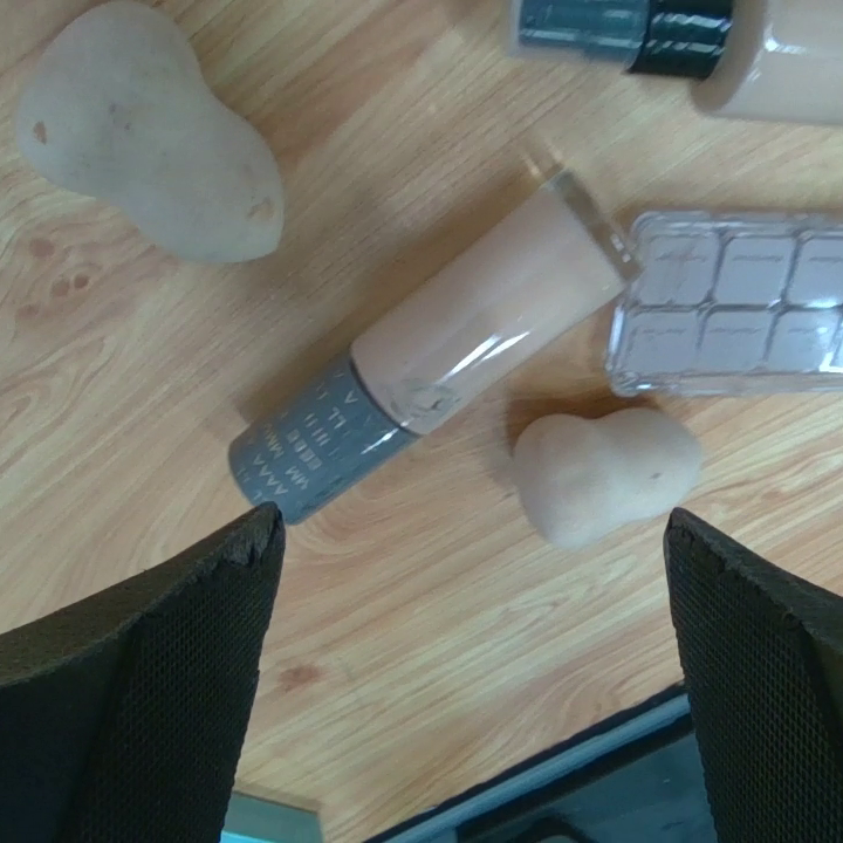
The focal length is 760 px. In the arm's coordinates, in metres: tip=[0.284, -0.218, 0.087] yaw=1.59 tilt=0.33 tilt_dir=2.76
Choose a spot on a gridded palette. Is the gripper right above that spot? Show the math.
Gridded palette: pixel (780, 302)
Where the gripper would land: (449, 402)
Offset right in the image ≈ 0.093 m
Offset up in the image ≈ 0.014 m
Image right, in the arm's axes = (cos(yaw), sin(yaw)) = (cos(1.59), sin(1.59)) = (-0.019, 1.000)
Image up, in the arm's axes = (-sin(yaw), cos(yaw)) = (-1.000, -0.019)
Move = offset right × image right + offset up × image up = 0.093 × (-0.019, 1.000) + 0.014 × (-1.000, -0.019) = (-0.016, 0.093) m
Goal = tip + move = (0.284, -0.218) + (-0.016, 0.093) = (0.268, -0.125) m
Distance to move = √((-0.016)² + 0.093²) = 0.094 m
Lined up (within 0.02 m)? 0.094 ≥ 0.02, so no
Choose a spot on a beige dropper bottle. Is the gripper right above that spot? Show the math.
Beige dropper bottle: pixel (833, 62)
Where the gripper would land: (449, 402)
Offset right in the image ≈ 0.076 m
Offset up in the image ≈ 0.078 m
Image right, in the arm's axes = (cos(yaw), sin(yaw)) = (cos(1.59), sin(1.59)) = (-0.019, 1.000)
Image up, in the arm's axes = (-sin(yaw), cos(yaw)) = (-1.000, -0.019)
Move = offset right × image right + offset up × image up = 0.076 × (-0.019, 1.000) + 0.078 × (-1.000, -0.019) = (-0.079, 0.075) m
Goal = tip + move = (0.284, -0.218) + (-0.079, 0.075) = (0.205, -0.143) m
Distance to move = √((-0.079)² + 0.075²) = 0.109 m
Lined up (within 0.02 m)? 0.109 ≥ 0.02, so no
